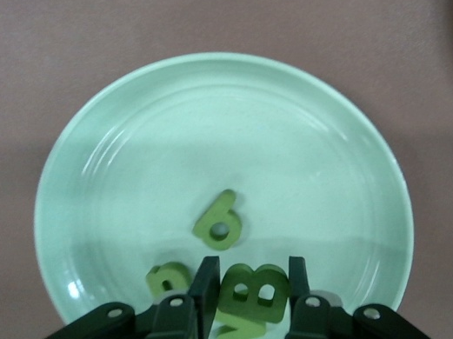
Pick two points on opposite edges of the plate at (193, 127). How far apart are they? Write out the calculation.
Physical span ~ 18.3 cm
Edge pixels: (38, 191), (402, 177)
Apparent span = sqrt((402 - 38)**2 + (191 - 177)**2) = 364 px
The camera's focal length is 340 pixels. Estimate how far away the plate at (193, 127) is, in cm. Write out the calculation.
Depth = focal length * physical span / apparent span = 340 * 18.3 / 364 = 17.1 cm
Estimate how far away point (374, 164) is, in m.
0.17
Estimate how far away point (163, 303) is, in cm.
11.7
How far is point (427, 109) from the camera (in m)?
0.19
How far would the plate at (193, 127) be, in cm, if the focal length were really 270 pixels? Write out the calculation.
Depth = focal length * physical span / apparent span = 270 * 18.3 / 364 = 13.6 cm
